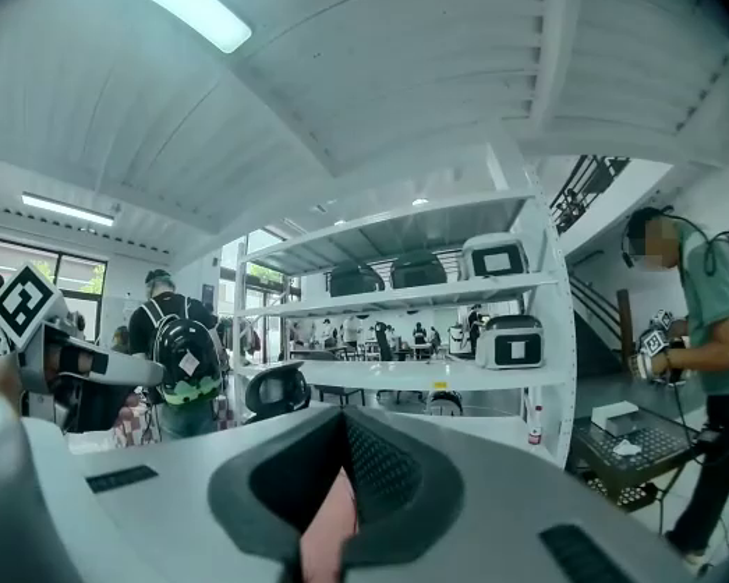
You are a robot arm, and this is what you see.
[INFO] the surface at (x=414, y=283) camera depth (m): 1.18
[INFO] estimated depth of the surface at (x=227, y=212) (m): 2.53
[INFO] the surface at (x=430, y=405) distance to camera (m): 1.55
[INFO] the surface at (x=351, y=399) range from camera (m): 2.00
